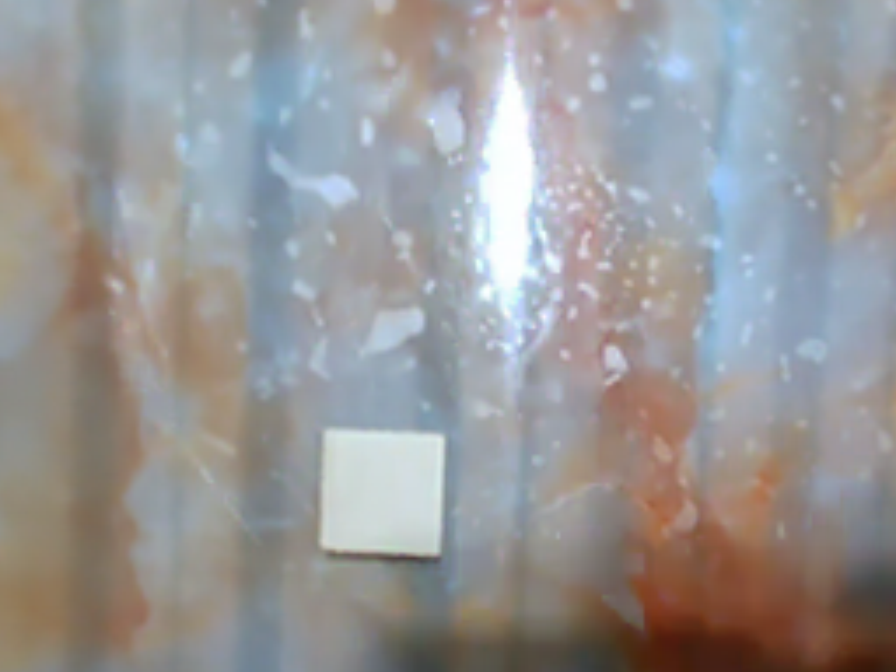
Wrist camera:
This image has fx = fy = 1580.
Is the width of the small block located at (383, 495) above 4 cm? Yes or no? no
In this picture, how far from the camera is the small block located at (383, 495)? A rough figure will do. It's about 38 cm away.
